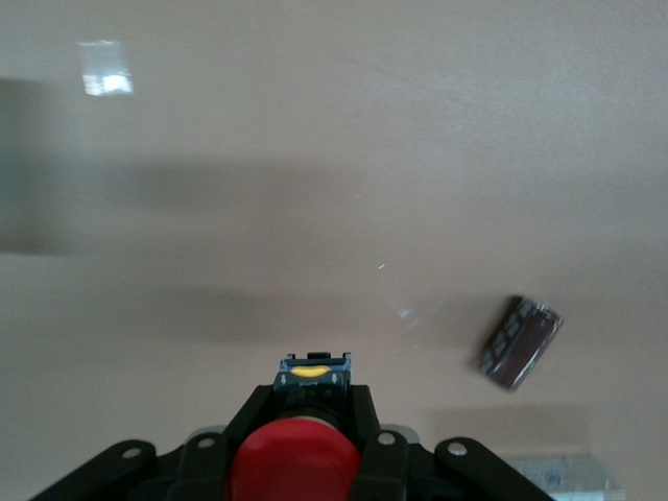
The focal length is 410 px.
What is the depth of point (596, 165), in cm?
26.1
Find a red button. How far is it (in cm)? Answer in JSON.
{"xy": [295, 461], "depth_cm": 10.8}
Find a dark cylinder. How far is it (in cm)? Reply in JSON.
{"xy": [519, 342], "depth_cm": 27.3}
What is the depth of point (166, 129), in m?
0.25
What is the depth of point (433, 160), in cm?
25.9
